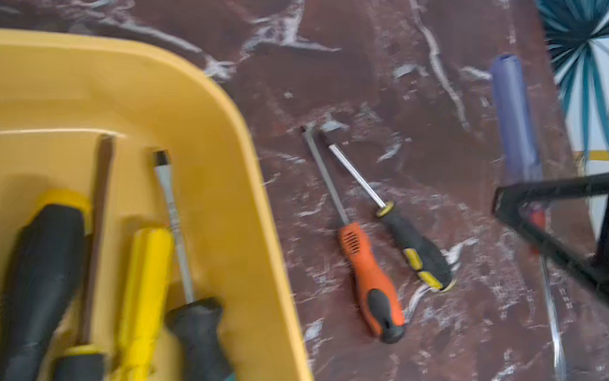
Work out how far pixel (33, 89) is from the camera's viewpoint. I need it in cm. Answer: 23.2
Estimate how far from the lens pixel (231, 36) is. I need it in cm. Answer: 33.4
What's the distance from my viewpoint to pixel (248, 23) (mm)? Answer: 345
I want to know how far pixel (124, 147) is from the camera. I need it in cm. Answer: 27.6
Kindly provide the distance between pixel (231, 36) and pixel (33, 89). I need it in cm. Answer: 13.3
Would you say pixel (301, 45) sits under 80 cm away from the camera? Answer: Yes.
